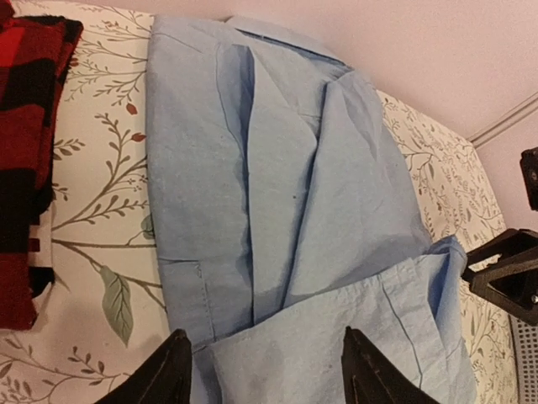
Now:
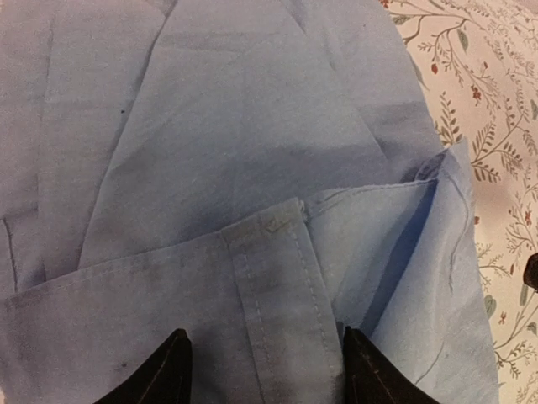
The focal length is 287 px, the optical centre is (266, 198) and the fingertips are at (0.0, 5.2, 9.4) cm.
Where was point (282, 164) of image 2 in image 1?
[382, 245]
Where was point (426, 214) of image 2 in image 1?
[446, 269]
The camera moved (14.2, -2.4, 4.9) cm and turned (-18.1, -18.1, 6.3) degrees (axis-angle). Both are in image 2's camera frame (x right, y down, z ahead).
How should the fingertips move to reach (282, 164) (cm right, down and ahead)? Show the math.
Same point in image 1: (382, 245)
Lens distortion: small
With the camera's turn undone = (382, 245) rotated by (18.1, 18.1, -6.3) degrees = (510, 131)
Disparity in x = 510 − 282 = 228 px
Pixels from centre = 510 − 266 = 244 px
Depth = (focal length × move right − pixels from centre × move ahead) ÷ disparity = (287 × 14.2 − 244 × 4.9) ÷ 228 = (4075.4 − 1195.6) ÷ 228 = 2879.8 ÷ 228 = 12.6 cm
Right of the camera = (x − centre x) × depth ÷ focal length = (282 − 266) × 12.6 ÷ 287 = 0.7 cm
Down from the camera = (y − centre y) × depth ÷ focal length = (164 − 198) × 12.6 ÷ 287 = -1.5 cm
Offset = (right, down, depth) − fingertips = (0.7, -1.5, 12.6) − (0.0, 5.2, 9.4) = (0.7, -6.7, 3.2) cm
Between the fingers? no
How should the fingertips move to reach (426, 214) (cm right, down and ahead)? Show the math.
Same point in image 1: (446, 269)
Lens distortion: too large to triangulate
Depth ≈ 9.4 cm
Right of the camera ≈ 5.9 cm
Down from the camera ≈ 0.6 cm
Offset = (right, down, depth) − fingertips = (5.9, 0.6, 9.4) − (0.0, 5.2, 9.4) = (5.9, -4.6, 0.0) cm
Between the fingers? no
